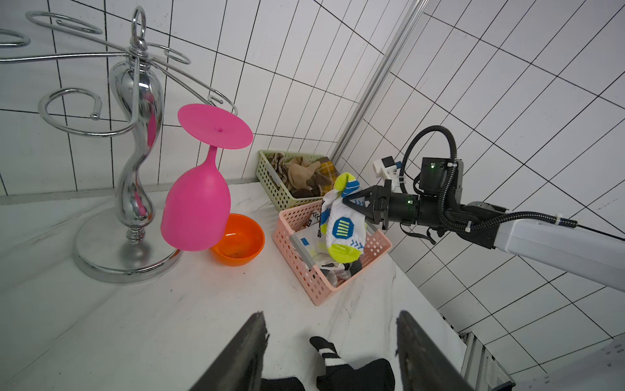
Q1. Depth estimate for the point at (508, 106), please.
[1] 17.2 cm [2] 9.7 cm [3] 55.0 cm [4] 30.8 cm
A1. 3

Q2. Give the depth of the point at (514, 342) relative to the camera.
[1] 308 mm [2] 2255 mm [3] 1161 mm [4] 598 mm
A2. 4

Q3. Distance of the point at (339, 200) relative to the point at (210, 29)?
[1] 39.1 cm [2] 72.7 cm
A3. 1

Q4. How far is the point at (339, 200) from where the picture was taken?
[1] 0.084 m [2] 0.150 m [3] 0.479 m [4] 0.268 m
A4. 3

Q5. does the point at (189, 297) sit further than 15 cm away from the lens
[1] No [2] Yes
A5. 2

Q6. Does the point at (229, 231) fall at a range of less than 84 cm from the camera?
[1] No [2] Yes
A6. 2

